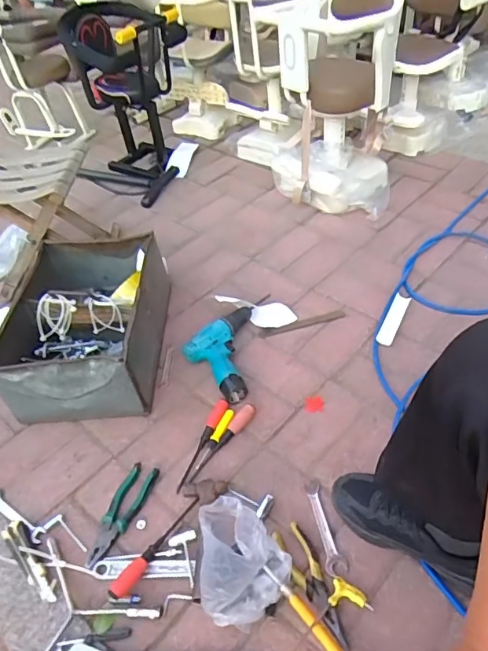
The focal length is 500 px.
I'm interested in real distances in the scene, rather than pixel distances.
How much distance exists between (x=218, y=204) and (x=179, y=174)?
0.742ft

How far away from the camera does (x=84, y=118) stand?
6.396ft

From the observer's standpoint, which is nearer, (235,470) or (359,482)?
(359,482)

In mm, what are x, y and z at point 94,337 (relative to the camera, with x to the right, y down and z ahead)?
(-321, 28, 1090)

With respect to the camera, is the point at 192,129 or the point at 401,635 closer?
the point at 401,635

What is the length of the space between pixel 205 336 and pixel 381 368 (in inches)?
14.88

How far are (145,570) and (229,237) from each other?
0.868m

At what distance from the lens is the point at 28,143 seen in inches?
73.26

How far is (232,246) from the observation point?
4.407 ft

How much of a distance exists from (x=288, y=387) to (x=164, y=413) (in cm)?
25.4

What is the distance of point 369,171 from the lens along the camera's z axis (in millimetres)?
1446

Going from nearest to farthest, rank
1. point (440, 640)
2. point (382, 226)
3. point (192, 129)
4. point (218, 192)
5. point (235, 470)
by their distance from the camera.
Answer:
point (440, 640) → point (235, 470) → point (382, 226) → point (218, 192) → point (192, 129)

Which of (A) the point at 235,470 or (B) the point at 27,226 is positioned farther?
(B) the point at 27,226

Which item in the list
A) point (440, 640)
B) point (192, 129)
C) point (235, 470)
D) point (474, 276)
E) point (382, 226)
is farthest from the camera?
point (192, 129)

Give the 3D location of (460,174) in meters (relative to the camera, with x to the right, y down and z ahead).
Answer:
(0.663, -0.458, 1.504)

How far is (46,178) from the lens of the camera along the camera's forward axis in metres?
1.210

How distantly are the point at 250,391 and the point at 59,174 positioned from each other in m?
0.675

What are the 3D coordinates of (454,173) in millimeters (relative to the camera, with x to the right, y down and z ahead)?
(645, -463, 1508)

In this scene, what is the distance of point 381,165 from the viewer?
1.478 m

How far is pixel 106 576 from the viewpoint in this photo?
2.547ft

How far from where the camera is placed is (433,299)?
1148 millimetres

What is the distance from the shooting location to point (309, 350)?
107.8cm

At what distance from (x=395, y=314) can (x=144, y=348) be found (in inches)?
21.78
